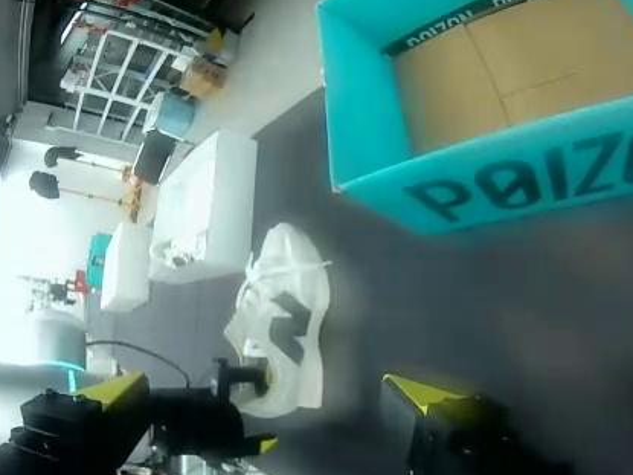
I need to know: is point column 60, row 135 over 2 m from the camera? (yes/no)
Yes.

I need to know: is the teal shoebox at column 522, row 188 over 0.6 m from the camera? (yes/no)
No.

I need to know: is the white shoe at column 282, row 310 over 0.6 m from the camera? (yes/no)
No.

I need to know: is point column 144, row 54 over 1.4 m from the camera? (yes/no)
Yes.

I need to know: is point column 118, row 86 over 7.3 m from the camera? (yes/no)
No.

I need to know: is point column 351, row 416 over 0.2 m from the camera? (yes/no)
Yes.

